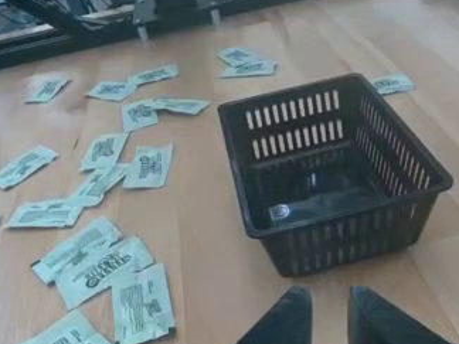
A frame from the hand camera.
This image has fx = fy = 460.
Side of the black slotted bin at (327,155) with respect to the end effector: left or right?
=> right
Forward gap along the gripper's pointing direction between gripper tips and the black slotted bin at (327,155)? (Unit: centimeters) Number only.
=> 27.2
